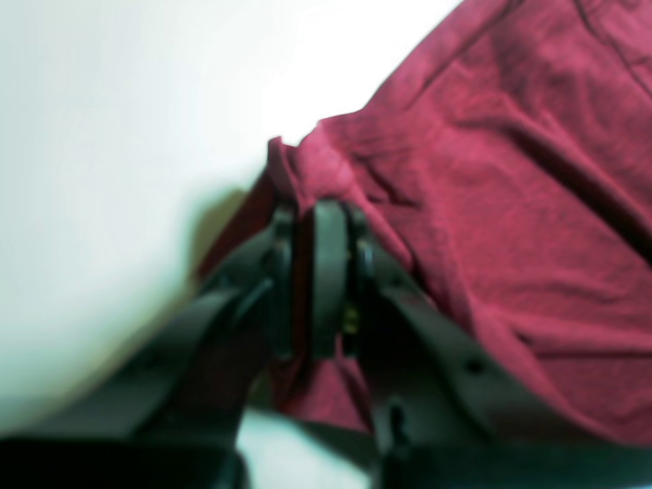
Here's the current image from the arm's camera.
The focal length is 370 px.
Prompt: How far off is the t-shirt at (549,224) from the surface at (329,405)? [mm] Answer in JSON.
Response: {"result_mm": 142}

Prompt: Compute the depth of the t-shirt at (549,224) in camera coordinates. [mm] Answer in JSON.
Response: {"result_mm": 192}

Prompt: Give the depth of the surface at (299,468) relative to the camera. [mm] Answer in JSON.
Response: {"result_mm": 170}

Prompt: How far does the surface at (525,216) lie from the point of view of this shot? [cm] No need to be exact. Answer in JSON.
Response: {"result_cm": 19}

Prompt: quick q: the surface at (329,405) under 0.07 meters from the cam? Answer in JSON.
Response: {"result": false}

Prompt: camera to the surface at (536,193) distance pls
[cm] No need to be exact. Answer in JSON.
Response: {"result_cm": 19}

